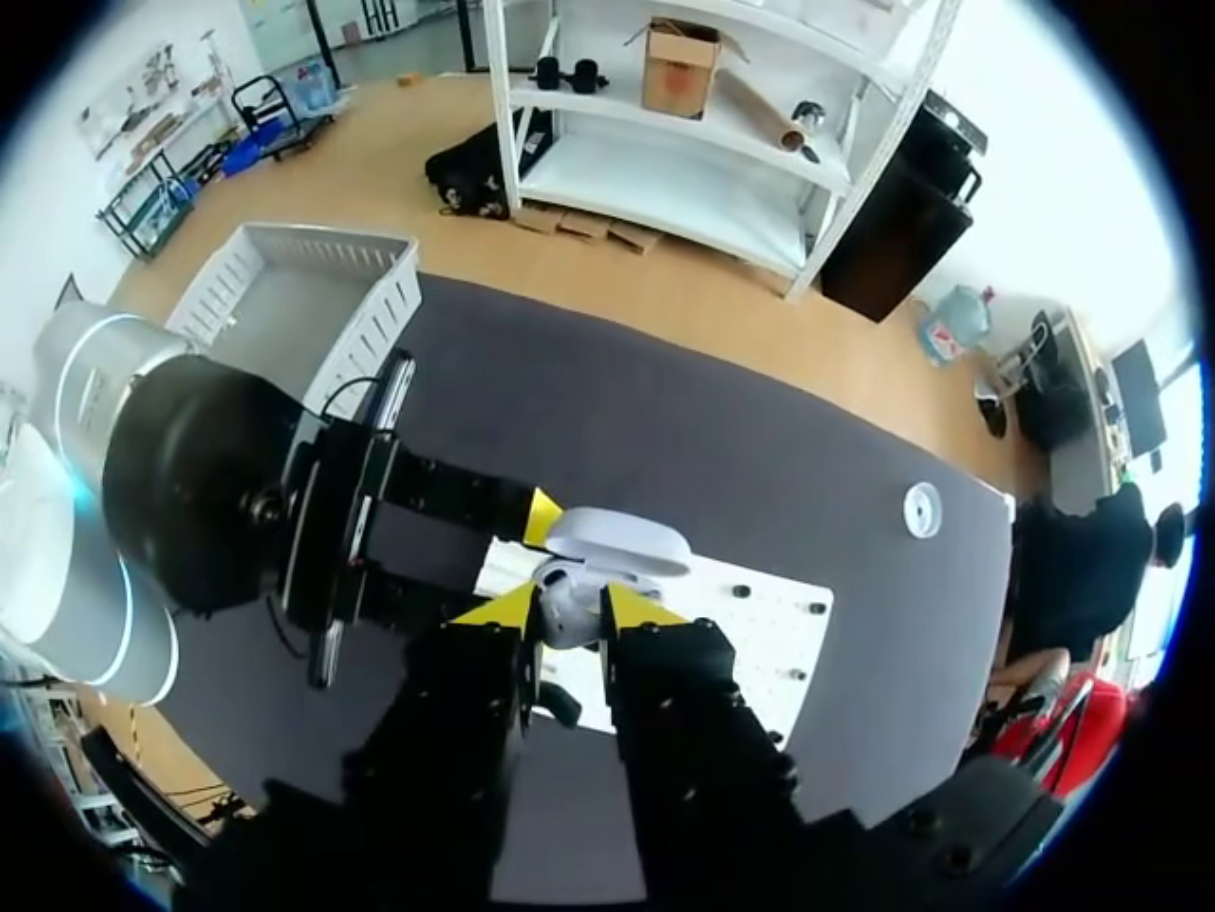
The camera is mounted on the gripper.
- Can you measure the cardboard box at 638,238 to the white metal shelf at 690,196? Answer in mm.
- approximately 278 mm
